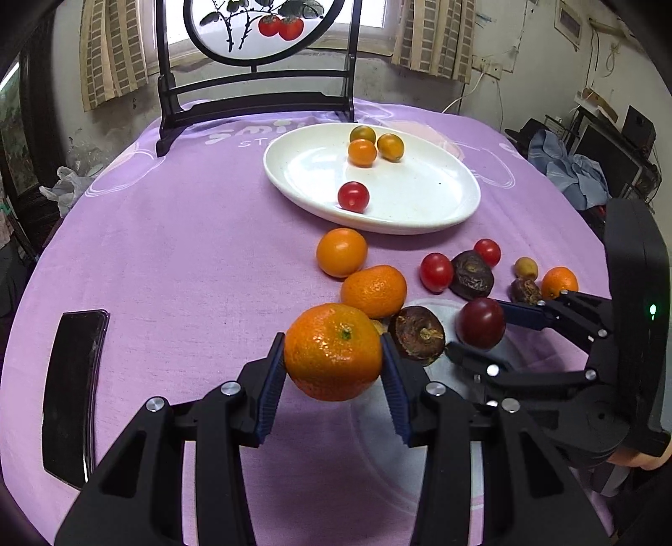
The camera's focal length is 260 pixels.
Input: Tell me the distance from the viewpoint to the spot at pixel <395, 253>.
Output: approximately 22.5 centimetres
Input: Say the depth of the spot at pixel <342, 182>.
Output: approximately 28.5 centimetres
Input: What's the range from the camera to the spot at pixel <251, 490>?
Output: approximately 10.6 centimetres
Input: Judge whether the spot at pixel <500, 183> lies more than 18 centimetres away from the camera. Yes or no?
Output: yes
